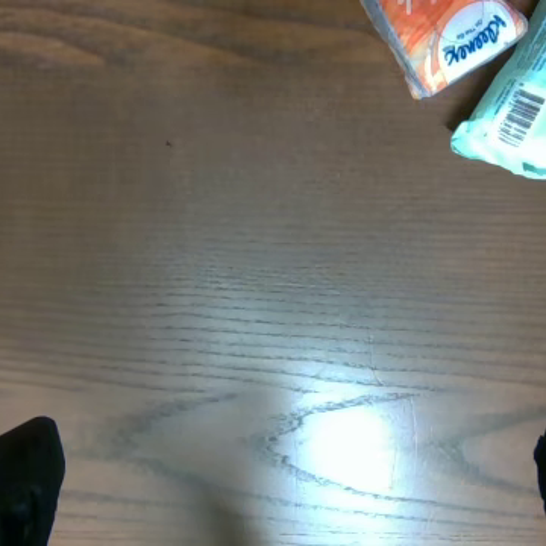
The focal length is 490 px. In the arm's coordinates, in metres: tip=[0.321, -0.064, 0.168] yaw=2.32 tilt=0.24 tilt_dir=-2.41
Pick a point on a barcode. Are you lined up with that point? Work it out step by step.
Barcode: at (525, 100)
Spot straight below the gripper: (291, 265)
Offset right in the picture ≈ 0.102 m
Offset up in the picture ≈ 0.082 m
Picture right, in the arm's axes = (cos(yaw), sin(yaw)) = (cos(2.32), sin(2.32)) = (-0.681, 0.732)
Picture up, in the arm's axes = (-sin(yaw), cos(yaw)) = (-0.732, -0.681)
Move = offset right · picture right + offset up · picture up = 0.102 · (-0.681, 0.732) + 0.082 · (-0.732, -0.681) = (-0.129, 0.019) m
New position = tip + move = (0.321, -0.064) + (-0.129, 0.019) = (0.192, -0.045) m
Length of the move = √((-0.129)² + 0.019²) = 0.130 m
Lined up (within 0.02 m)? 0.130 ≥ 0.02, so no
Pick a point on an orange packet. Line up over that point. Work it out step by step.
Orange packet: at (445, 35)
Spot straight below the gripper: (291, 265)
Offset right in the picture ≈ 0.064 m
Offset up in the picture ≈ 0.108 m
Picture right, in the arm's axes = (cos(yaw), sin(yaw)) = (cos(2.32), sin(2.32)) = (-0.681, 0.732)
Picture up, in the arm's axes = (-sin(yaw), cos(yaw)) = (-0.732, -0.681)
Move = offset right · picture right + offset up · picture up = 0.064 · (-0.681, 0.732) + 0.108 · (-0.732, -0.681) = (-0.123, -0.027) m
New position = tip + move = (0.321, -0.064) + (-0.123, -0.027) = (0.198, -0.091) m
Length of the move = √((-0.123)² + (-0.027)²) = 0.126 m
Lined up to begin with (within 0.02 m)? 0.126 ≥ 0.02, so no
